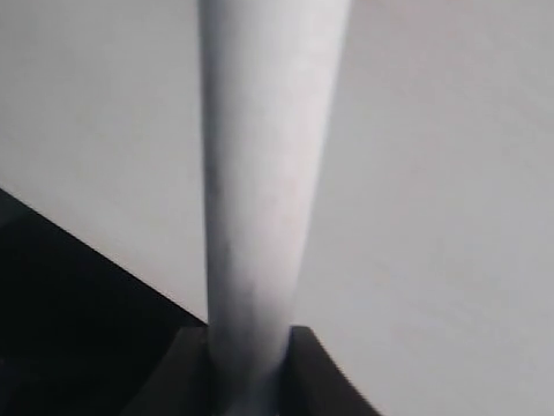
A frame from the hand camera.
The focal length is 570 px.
If I drew a straight line from the point at [34, 113] to the point at [180, 111], how long would it be? Use inches. Digits only. 3.7
What is the depth value of the point at [34, 113]? Use inches. Digits only. 13.1
Find the depth of the point at [327, 415]. Use inches. Digits only. 3.2
How far does the camera sit from the point at [70, 206]? Use inches. Digits only. 13.1
Along the viewing direction, how far away is the point at [180, 111]? Use inches. Digits only. 12.2
The point at [156, 68] is how far from the point at [61, 192]? Use inches. Digits only. 3.7
How far does the camera sit from the point at [425, 370]? Use inches. Digits only. 11.5
Could you work out the distance between the point at [425, 370] and the point at [70, 206]? Use inches. Digits only. 8.5
